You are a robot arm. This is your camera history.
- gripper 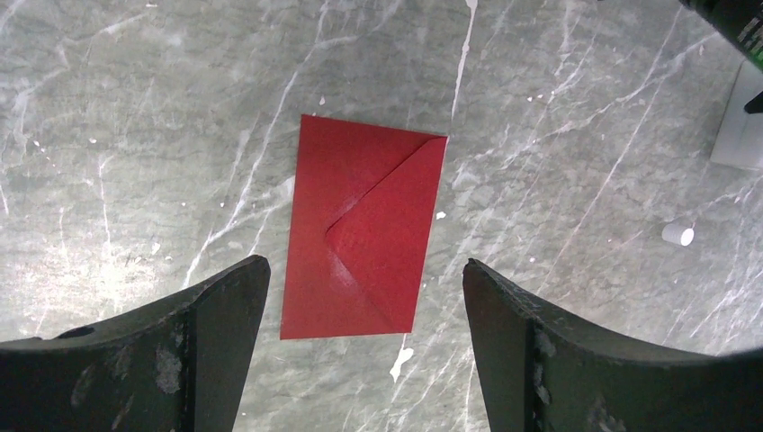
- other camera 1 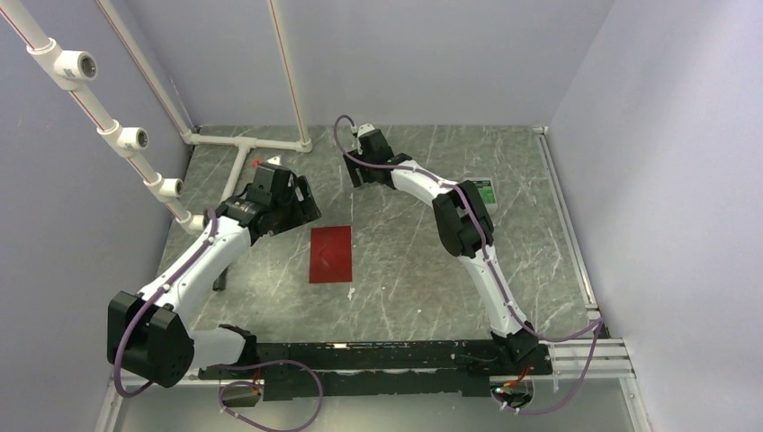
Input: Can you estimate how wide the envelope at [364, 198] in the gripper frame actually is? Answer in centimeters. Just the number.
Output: 10.9
